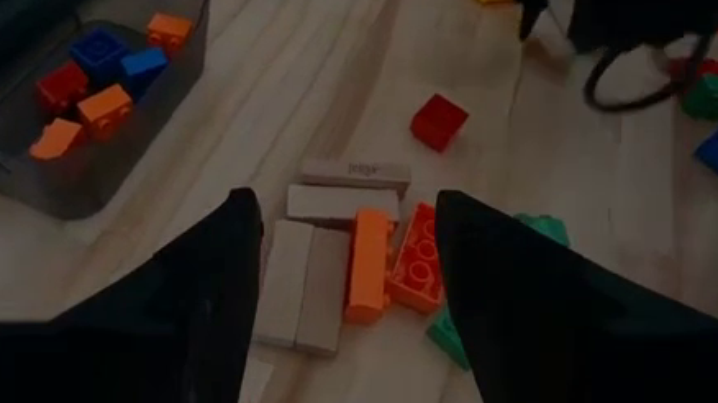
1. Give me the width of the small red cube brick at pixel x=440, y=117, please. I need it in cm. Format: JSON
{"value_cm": 3}
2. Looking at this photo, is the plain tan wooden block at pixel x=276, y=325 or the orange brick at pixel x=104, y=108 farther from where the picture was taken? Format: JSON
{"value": "orange brick"}
